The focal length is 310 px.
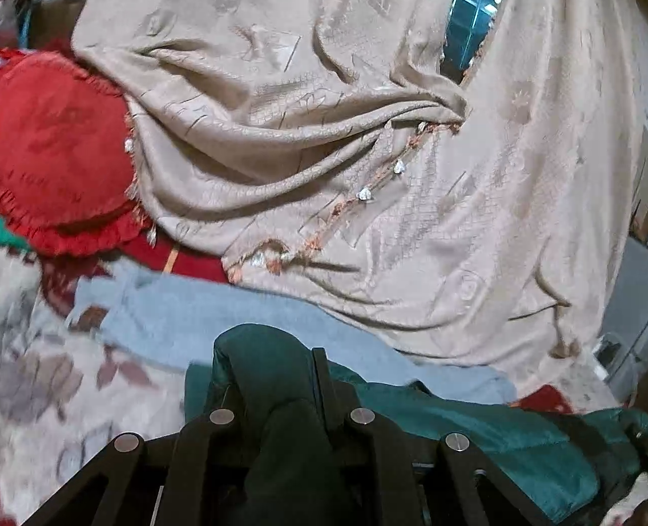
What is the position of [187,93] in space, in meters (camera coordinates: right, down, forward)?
(-0.240, -0.319, 0.470)

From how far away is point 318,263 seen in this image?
19.88 inches

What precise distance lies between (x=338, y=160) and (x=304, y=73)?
0.21 meters

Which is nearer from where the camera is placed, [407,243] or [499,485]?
[499,485]

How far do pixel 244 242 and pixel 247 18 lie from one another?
550 millimetres

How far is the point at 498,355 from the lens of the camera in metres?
0.58

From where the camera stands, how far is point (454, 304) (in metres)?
0.58

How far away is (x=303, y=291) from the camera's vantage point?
50.5 cm

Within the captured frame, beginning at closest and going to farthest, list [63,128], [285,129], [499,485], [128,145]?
1. [499,485]
2. [63,128]
3. [128,145]
4. [285,129]

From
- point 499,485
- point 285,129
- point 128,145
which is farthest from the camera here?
point 285,129

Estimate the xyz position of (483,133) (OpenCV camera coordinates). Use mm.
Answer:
(376, -302, 606)

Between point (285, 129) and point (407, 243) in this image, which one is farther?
point (407, 243)

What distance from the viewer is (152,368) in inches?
12.40

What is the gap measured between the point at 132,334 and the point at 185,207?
23.3 cm

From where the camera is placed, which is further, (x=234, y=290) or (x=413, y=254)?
(x=413, y=254)

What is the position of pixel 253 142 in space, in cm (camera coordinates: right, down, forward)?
(-10.8, -19.3, 45.7)

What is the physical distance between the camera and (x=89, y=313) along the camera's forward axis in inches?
12.36

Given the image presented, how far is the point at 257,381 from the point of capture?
9.7 cm

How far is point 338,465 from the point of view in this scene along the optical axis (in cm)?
6.7

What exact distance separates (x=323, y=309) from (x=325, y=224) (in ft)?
0.47

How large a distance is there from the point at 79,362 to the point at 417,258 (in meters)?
0.58

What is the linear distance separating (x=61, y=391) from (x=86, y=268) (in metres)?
0.24

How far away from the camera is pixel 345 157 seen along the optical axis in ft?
1.70
